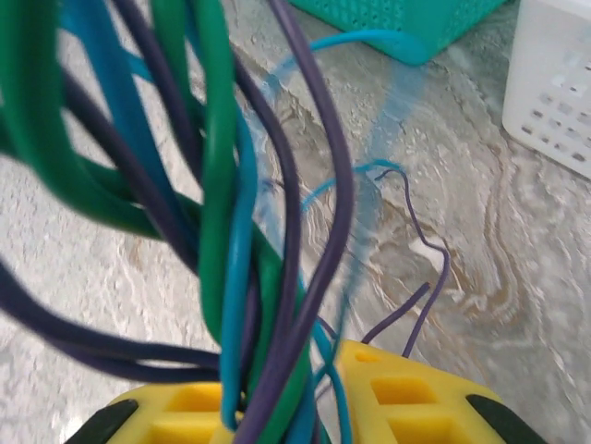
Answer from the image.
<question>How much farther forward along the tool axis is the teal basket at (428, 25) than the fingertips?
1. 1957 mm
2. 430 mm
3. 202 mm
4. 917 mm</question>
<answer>3.</answer>
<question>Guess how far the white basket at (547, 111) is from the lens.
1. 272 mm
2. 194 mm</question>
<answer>2.</answer>
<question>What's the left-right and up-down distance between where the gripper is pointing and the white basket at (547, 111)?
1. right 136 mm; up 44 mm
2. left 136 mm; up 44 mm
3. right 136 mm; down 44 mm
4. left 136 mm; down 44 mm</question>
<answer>1.</answer>
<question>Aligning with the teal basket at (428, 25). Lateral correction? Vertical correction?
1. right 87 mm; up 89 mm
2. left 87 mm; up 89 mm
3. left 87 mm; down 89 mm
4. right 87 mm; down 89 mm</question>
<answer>1.</answer>
